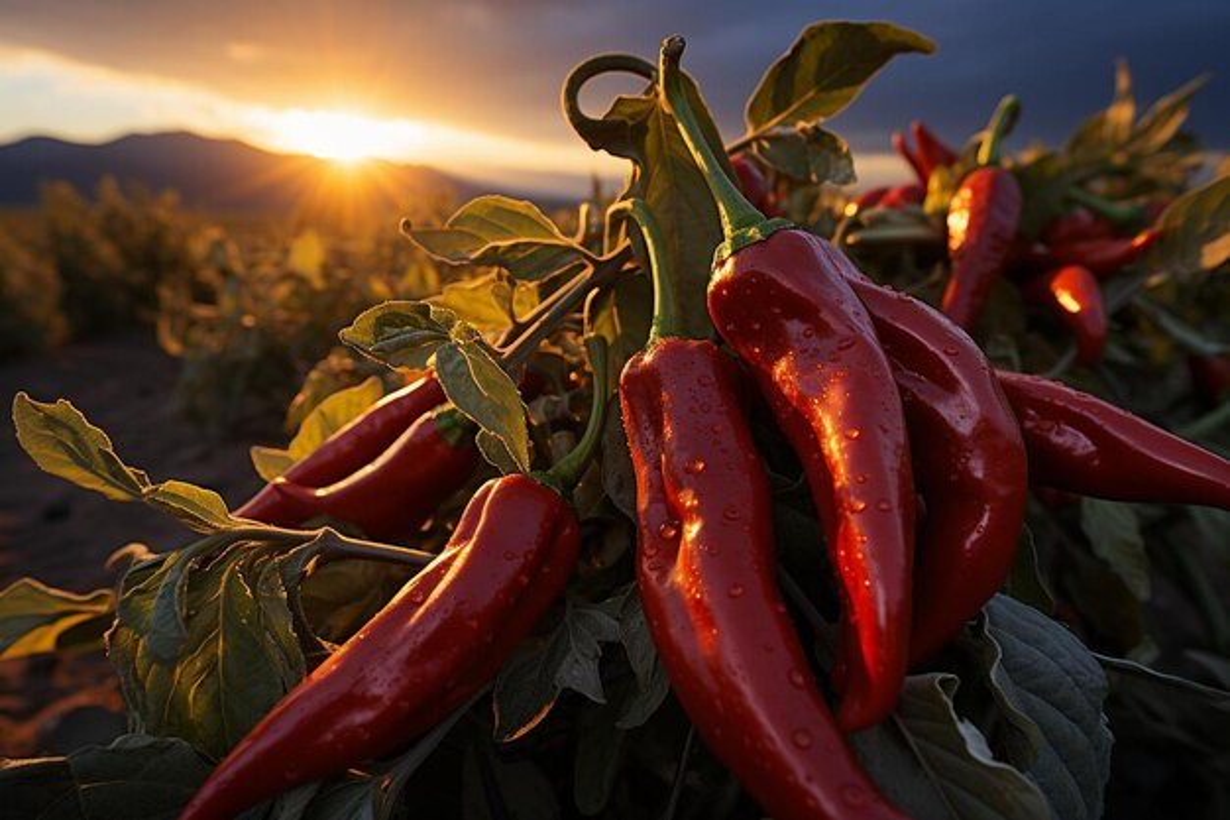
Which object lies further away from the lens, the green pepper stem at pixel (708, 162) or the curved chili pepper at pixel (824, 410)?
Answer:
green pepper stem
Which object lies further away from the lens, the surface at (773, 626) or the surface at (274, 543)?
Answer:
surface at (274, 543)
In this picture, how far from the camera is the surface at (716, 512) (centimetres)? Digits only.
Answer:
26.2
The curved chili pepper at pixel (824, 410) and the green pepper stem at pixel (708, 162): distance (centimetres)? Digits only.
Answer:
8.2
